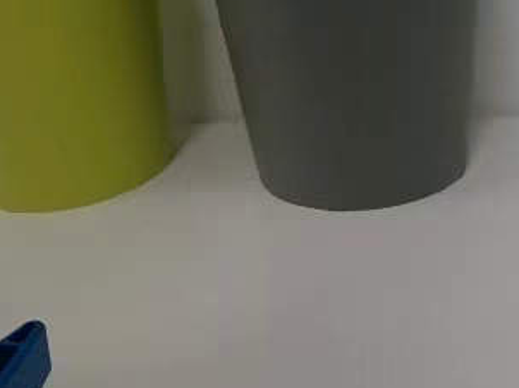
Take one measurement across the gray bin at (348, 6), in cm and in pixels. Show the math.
True size ≈ 16.4 cm
Edge pixels: (225, 34), (476, 7)
Size in pixels = sqrt((476 - 225)^2 + (34 - 7)^2) = 252 px
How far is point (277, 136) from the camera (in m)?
0.45
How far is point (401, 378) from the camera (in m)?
0.30
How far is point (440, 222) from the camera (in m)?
0.42
